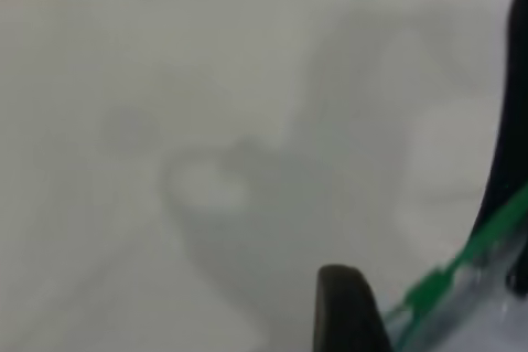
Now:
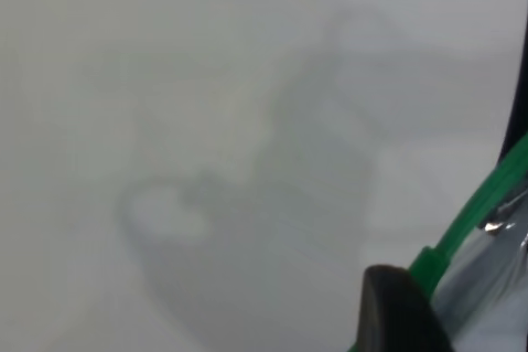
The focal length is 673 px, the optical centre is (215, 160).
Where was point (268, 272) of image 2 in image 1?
[290, 174]
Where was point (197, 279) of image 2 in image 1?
[224, 179]
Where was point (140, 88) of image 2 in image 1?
out of view
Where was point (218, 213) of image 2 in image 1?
[245, 119]
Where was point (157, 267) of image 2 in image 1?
[187, 168]
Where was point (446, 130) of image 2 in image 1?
[474, 41]
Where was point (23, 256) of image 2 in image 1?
[67, 155]
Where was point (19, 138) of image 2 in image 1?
[62, 46]
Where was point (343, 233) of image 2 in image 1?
[363, 140]
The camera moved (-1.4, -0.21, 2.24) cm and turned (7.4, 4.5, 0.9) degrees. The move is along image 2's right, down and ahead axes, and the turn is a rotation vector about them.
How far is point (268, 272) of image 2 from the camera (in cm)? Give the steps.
Same point in image 1: (290, 174)
Lens distortion: small
With the camera's turn undone = (290, 174) rotated by (-7.4, -4.5, -0.9) degrees = (238, 261)
Shift in x = 238 - 268 = -30 px
Pixels from centre = 238 - 215 = 23 px
Depth = (focal length · move right - pixels from centre · move ahead) / shift = (673 · (-1.4) - 23 · 2.24) / (-30) = (-942.2 - 51.52) / (-30) = -993.72 / (-30) = 33.1 cm
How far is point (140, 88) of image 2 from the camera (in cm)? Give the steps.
Same point in image 1: out of view, so can't triangulate
Estimated depth ≈ 37.3 cm
